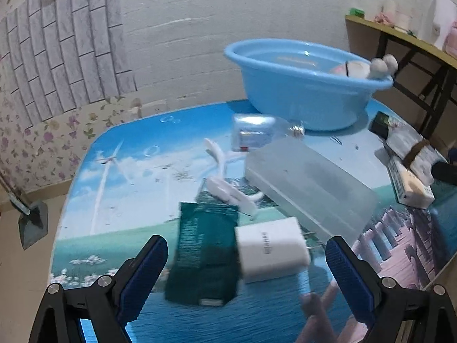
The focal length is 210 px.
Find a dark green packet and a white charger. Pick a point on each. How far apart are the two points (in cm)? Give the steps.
Dark green packet: pixel (204, 272), depth ≈ 13.4 cm
White charger: pixel (273, 249), depth ≈ 12.8 cm
Gap in the image plane ≈ 5.2 cm
Depth gap = 13.4 - 12.8 = 0.6 cm
Straight-line distance = √(gap in the image plane² + depth gap²) = √(5.2² + 0.6²) = 5.2 cm
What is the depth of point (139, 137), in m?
0.267
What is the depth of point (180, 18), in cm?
52.4
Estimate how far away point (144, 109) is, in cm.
73.7
